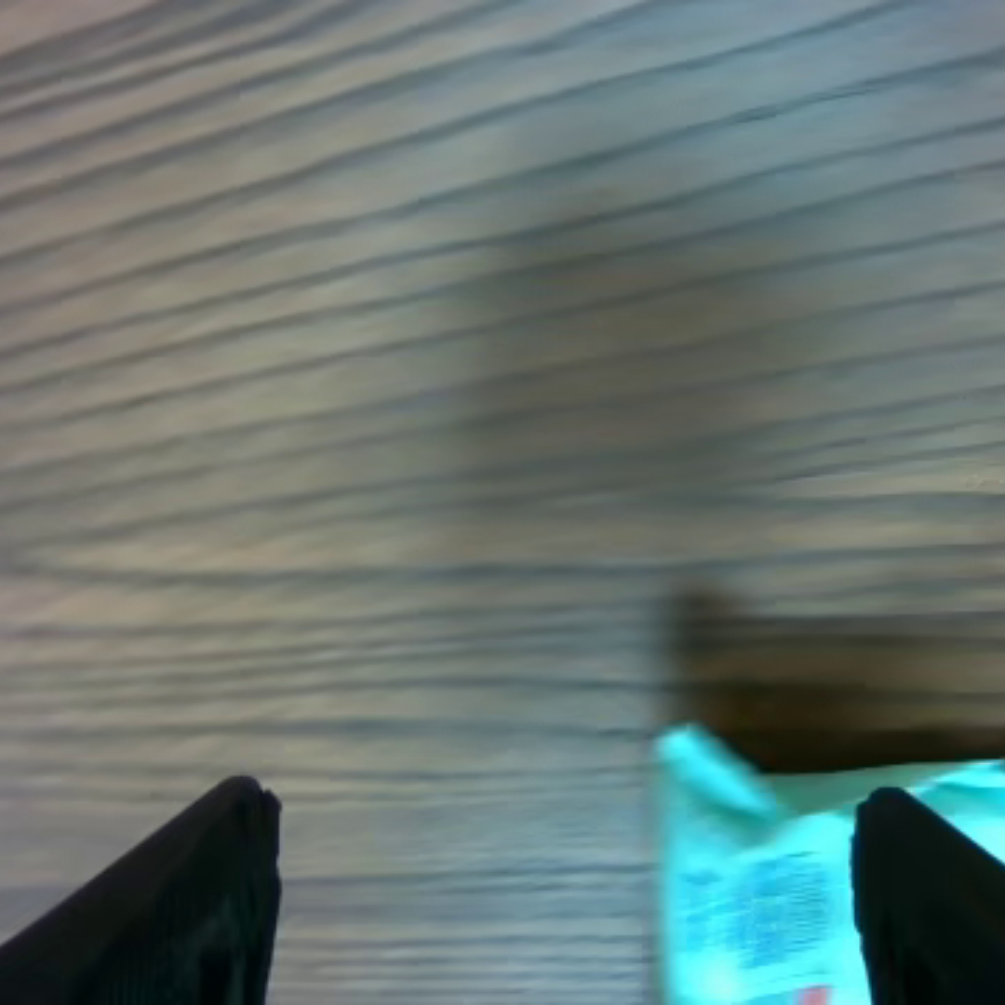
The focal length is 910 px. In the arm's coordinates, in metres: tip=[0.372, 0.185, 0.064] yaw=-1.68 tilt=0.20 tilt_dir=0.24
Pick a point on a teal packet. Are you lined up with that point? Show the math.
Teal packet: pixel (755, 827)
Going straight down, the gripper lands at: (618, 600)
Gap right in the picture ≈ 0.024 m
Gap up in the picture ≈ -0.031 m
Picture right, in the arm's axes = (cos(yaw), sin(yaw)) = (cos(-1.68), sin(-1.68)) = (-0.109, -0.994)
Picture up, in the arm's axes = (-sin(yaw), cos(yaw)) = (0.994, -0.109)
Move = gap right · picture right + gap up · picture up = 0.024 · (-0.109, -0.994) + (-0.031) · (0.994, -0.109) = (-0.033, -0.020) m
New position = tip + move = (0.372, 0.185) + (-0.033, -0.020) = (0.339, 0.165) m
Length of the move = √((-0.033)² + (-0.020)²) = 0.039 m
Lined up (within 0.02 m)? 0.039 ≥ 0.02, so no
